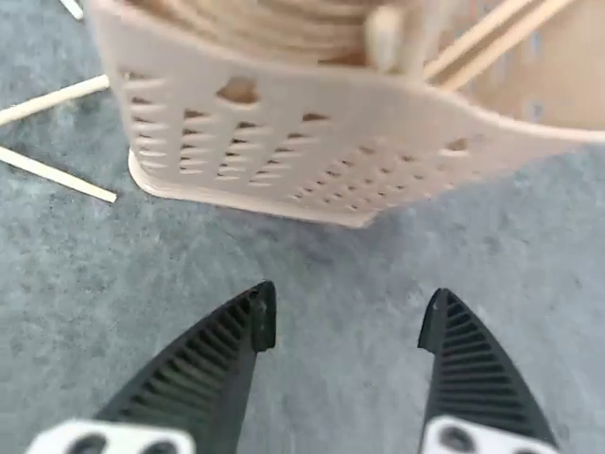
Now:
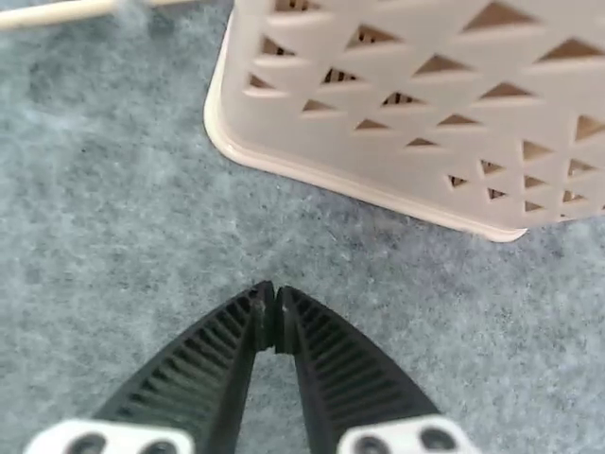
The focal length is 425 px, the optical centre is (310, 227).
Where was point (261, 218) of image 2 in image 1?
[177, 231]
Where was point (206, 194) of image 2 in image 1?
[136, 220]
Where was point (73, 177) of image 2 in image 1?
[44, 221]
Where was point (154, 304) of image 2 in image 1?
[109, 297]
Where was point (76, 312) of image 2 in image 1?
[57, 309]
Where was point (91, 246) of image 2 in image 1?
[62, 265]
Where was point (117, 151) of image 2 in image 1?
[72, 199]
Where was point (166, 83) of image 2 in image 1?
[100, 147]
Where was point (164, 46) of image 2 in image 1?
[95, 120]
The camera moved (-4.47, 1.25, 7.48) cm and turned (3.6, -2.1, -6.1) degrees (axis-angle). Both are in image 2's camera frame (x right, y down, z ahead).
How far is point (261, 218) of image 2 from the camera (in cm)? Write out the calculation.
In image 1: (177, 231)
Lens distortion: small
Without the rotation = (177, 231) rotated by (-3.6, 2.1, 6.1) degrees = (193, 244)
Parallax in x = 193 - 261 = -68 px
Pixels from centre = 193 - 310 = -117 px
Depth = (focal length * move right - pixels from centre * move ahead) / parallax = (425 * (-4.47) - (-117) * 7.48) / (-68) = (-1899.75 - (-875.16)) / (-68) = -1024.59 / (-68) = 15.1 cm
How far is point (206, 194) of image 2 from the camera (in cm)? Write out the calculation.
In image 1: (136, 220)
Lens distortion: small
Without the rotation = (136, 220) rotated by (-3.6, 2.1, 6.1) degrees = (154, 229)
Parallax in x = 154 - 206 = -52 px
Pixels from centre = 154 - 310 = -156 px
Depth = (focal length * move right - pixels from centre * move ahead) / parallax = (425 * (-4.47) - (-156) * 7.48) / (-52) = (-1899.75 - (-1166.88)) / (-52) = -732.87 / (-52) = 14.1 cm
